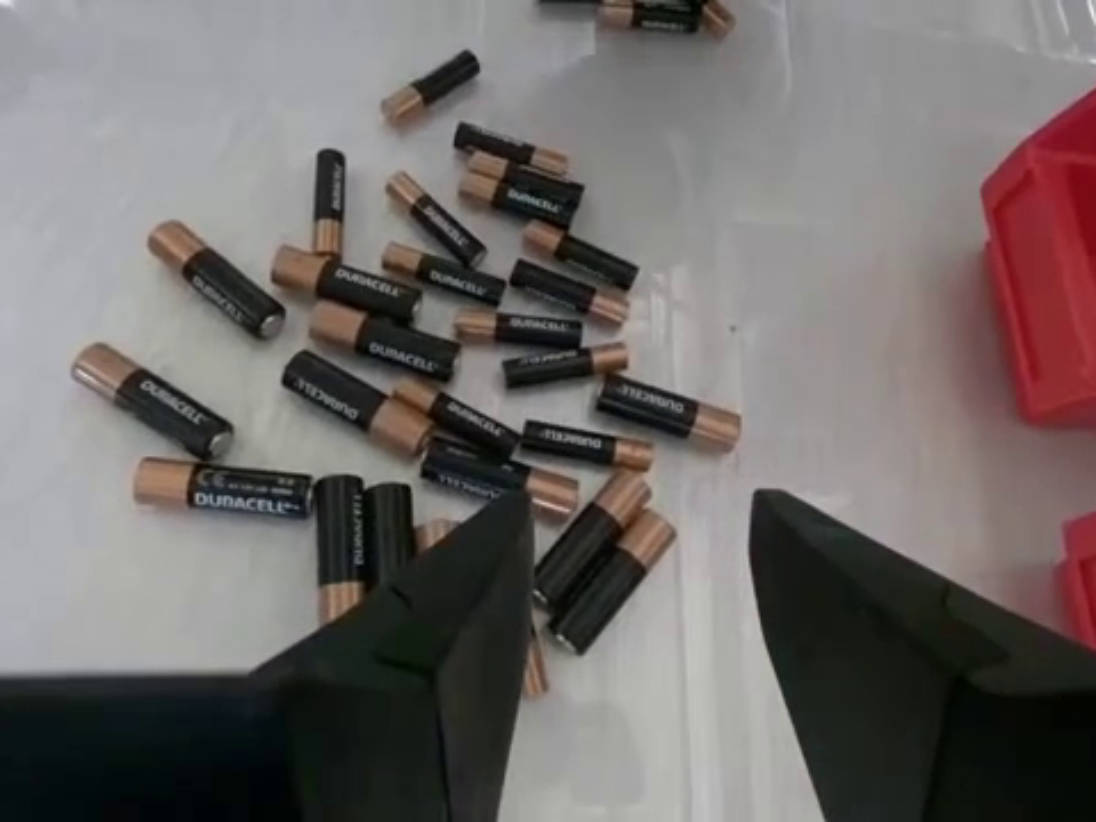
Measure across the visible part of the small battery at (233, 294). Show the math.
Real size: about 5.2 cm
Endpoints: (154, 228), (277, 330)
Apparent size = sqrt((277 - 154)^2 + (330 - 228)^2) = 160 px
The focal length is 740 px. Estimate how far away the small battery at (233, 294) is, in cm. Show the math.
Distance = focal length * real size / apparent size = 740 * 5.2 / 160 = 24.1 cm
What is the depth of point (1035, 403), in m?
0.25
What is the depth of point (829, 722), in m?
0.08
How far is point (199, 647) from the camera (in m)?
0.21
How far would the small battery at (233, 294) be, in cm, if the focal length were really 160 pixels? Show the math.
Distance = focal length * real size / apparent size = 160 * 5.2 / 160 = 5.2 cm
